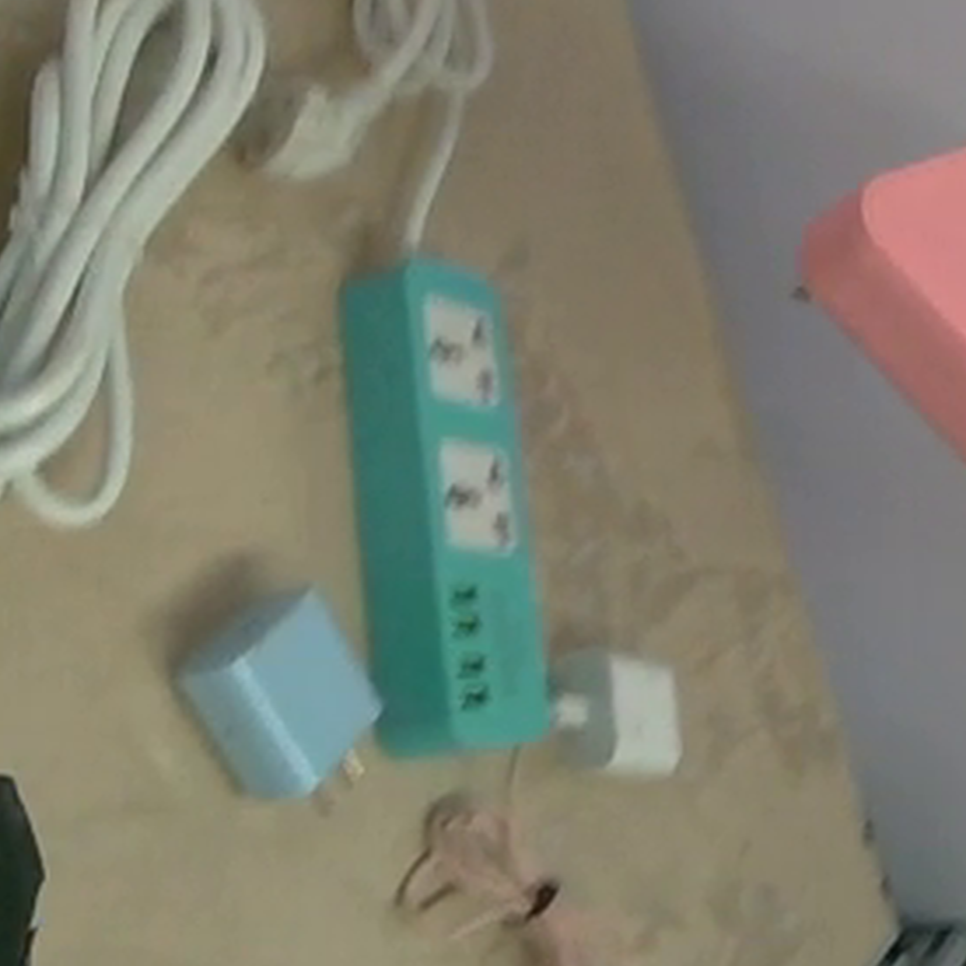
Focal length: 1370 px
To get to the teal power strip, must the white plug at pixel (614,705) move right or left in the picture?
Left

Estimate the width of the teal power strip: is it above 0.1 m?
No

